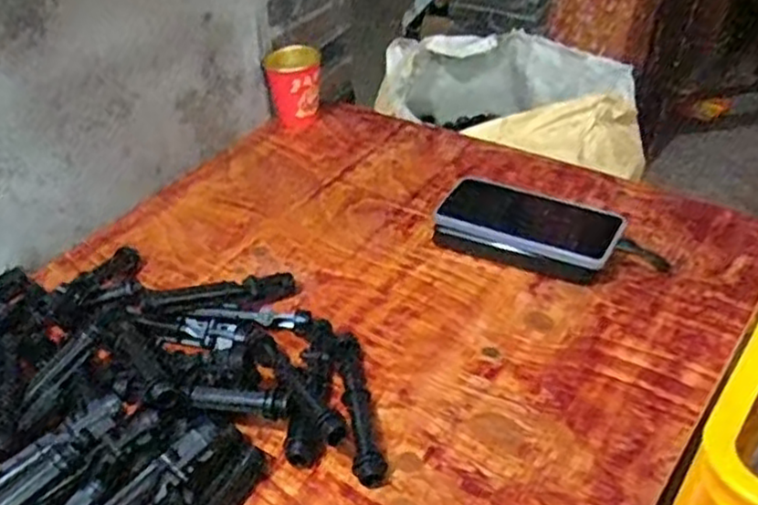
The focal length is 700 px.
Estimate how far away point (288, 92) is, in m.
0.881
